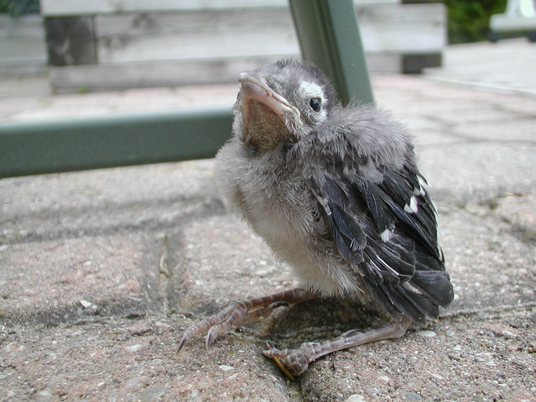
> distance camera the fledgling bird at (328, 207)
19.9 cm.
